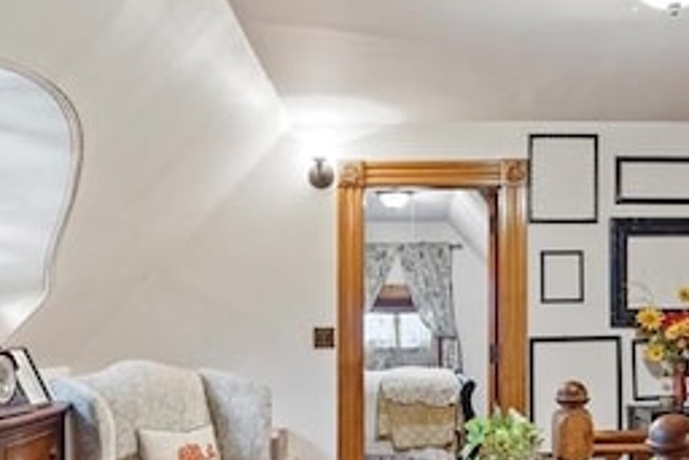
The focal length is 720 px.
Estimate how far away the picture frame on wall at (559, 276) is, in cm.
383.0
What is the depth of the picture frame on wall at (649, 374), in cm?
384.4
